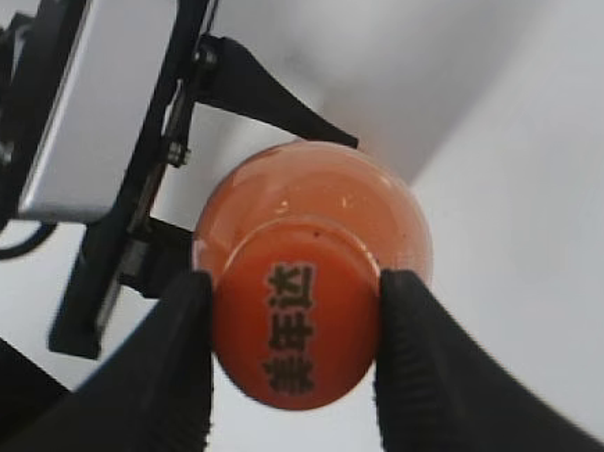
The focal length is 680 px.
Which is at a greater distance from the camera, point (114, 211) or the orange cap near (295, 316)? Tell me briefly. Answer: Point (114, 211) sits farther back.
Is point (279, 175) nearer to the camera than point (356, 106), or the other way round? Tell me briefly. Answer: Should be point (279, 175).
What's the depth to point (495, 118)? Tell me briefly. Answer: It's roughly 33.9 cm from the lens.
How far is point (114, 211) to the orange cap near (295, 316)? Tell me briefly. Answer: approx 15.2 cm
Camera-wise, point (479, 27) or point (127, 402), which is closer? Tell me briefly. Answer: Going with point (127, 402).
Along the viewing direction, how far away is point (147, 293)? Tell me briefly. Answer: About 26.2 cm.
